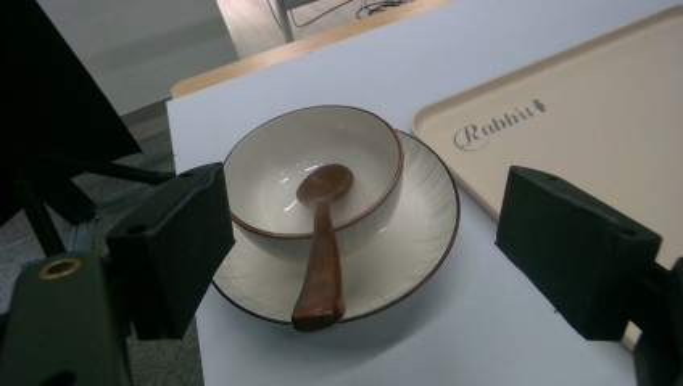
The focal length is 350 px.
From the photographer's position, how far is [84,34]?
55.53 inches

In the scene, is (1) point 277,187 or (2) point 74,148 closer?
(1) point 277,187

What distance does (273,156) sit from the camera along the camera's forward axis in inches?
9.94

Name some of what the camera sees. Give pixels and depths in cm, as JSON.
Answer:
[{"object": "brown wooden spoon", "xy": [321, 242], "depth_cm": 14.9}, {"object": "bowl", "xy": [322, 161], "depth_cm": 26.1}]

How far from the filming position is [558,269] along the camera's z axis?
0.081 m

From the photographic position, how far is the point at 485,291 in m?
0.216

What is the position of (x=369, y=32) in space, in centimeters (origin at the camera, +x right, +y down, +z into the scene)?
(4.2, -22.7, 49.4)

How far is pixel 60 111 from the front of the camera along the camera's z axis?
3.562 ft

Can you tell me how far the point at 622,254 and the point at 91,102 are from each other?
1.384m

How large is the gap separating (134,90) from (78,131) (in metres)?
0.557

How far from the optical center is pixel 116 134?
121.7cm

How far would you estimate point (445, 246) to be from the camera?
209 millimetres

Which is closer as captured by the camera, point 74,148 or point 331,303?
point 331,303

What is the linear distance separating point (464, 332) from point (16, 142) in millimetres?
1386

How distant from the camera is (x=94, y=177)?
1.429 metres

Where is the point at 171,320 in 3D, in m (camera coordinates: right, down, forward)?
(-0.036, 0.027, 0.074)

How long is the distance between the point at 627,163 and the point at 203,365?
1.085 ft

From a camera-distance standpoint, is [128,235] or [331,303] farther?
[331,303]
